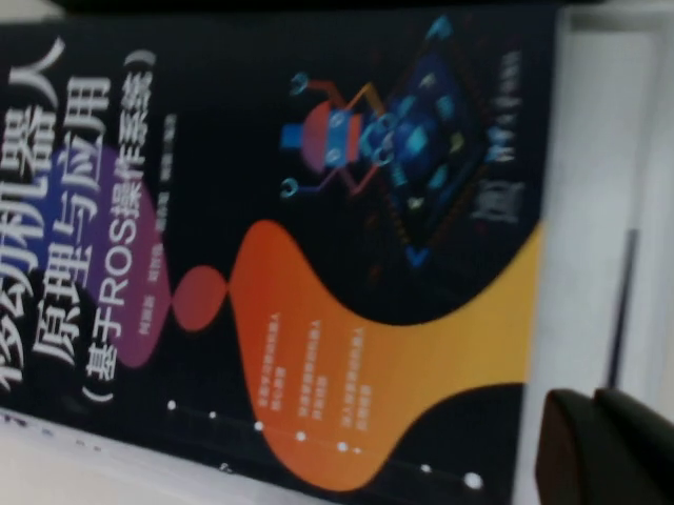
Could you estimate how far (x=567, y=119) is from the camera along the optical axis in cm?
21.7

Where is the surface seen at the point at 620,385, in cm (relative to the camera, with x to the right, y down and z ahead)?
(9.6, 4.0, 21.6)

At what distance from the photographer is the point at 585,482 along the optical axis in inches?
3.41

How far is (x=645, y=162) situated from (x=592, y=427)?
0.15 m

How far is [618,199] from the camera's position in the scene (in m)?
0.21

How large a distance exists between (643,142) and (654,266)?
0.141 ft

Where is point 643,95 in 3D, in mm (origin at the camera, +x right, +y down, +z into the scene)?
(105, -58, 220)

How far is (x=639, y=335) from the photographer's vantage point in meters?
0.22

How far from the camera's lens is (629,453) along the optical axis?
9.2 cm

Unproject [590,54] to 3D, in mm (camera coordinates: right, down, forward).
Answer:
(85, -71, 216)

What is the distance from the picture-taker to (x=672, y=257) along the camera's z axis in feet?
0.74

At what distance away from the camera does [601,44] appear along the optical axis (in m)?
0.21

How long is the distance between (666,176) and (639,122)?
2.2cm

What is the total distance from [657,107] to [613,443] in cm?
16.9

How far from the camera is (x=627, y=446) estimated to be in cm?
9.4

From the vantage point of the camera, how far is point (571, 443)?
0.10 m
